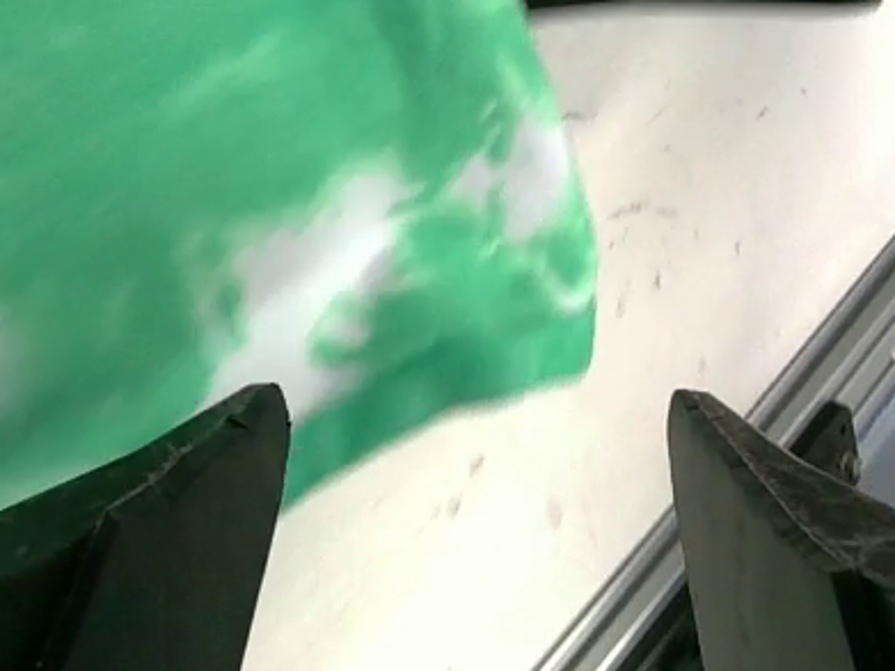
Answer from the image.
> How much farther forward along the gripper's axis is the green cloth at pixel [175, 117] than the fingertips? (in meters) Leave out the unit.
0.045
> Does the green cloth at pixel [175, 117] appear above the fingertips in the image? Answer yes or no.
yes
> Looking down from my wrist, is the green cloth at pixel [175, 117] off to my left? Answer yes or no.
yes
